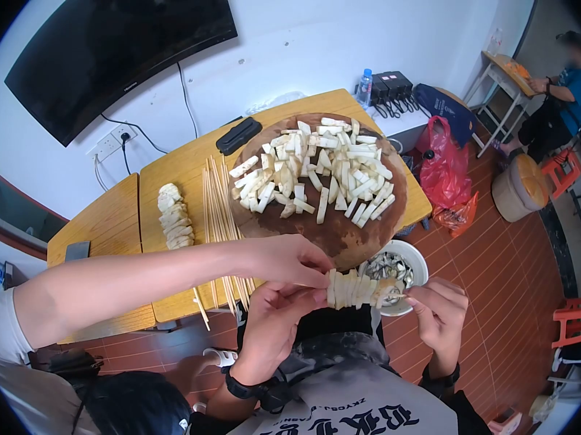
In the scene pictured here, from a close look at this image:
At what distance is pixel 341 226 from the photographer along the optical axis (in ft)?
1.127

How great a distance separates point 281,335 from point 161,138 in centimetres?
86.9

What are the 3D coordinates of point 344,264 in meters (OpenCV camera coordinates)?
(0.081, 0.071, 0.327)

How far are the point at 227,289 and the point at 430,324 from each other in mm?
324

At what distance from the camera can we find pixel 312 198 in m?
0.367

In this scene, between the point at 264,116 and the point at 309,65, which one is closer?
the point at 264,116

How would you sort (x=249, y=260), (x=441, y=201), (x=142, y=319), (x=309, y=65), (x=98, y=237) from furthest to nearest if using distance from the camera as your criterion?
(x=441, y=201)
(x=309, y=65)
(x=98, y=237)
(x=142, y=319)
(x=249, y=260)

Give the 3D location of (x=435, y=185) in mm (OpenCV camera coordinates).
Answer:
(718, -159, 932)

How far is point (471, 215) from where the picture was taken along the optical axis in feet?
3.315

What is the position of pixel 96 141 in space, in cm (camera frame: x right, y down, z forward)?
(-74.5, -28.8, 57.5)

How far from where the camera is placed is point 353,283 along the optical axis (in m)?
0.254

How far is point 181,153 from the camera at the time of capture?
1.625 feet

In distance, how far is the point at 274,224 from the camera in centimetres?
35.6

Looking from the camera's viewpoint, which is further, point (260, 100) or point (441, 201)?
point (441, 201)

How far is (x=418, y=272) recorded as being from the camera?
0.948m

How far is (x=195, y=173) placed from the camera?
46.2 centimetres

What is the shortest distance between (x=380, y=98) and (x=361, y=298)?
99.7cm

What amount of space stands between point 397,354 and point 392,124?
1128 millimetres

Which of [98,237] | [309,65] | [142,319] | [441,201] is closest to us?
[142,319]

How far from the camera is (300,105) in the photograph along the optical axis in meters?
0.500

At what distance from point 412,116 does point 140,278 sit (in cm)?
120.0

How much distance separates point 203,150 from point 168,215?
0.183 m
